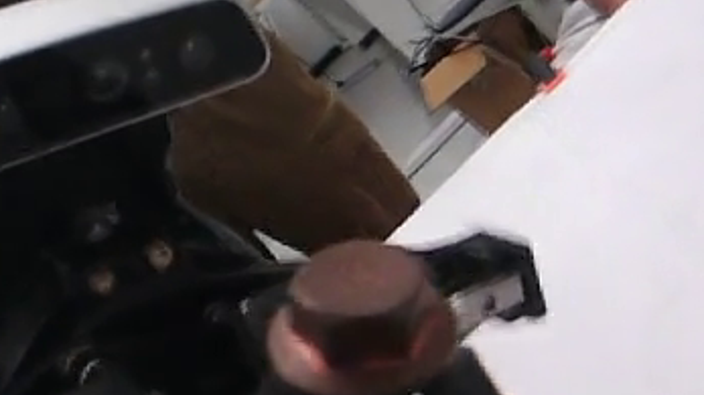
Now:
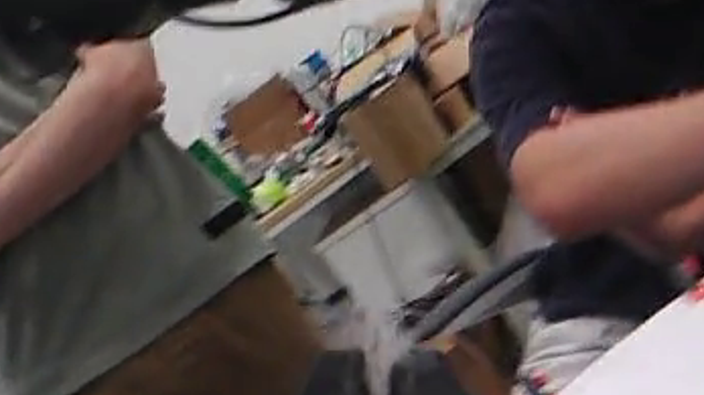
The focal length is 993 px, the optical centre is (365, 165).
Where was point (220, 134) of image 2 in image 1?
out of view
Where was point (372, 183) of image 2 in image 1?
out of view
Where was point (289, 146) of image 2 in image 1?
out of view
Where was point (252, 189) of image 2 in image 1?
out of view
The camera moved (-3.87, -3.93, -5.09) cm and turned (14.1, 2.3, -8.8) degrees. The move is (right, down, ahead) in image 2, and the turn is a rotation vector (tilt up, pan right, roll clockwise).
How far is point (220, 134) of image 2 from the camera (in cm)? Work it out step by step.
Same point in image 1: out of view, so can't triangulate
Depth by eye ≈ 323.2 cm
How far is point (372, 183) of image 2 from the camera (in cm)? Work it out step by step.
Same point in image 1: out of view, so can't triangulate
Depth by eye ≈ 240.1 cm
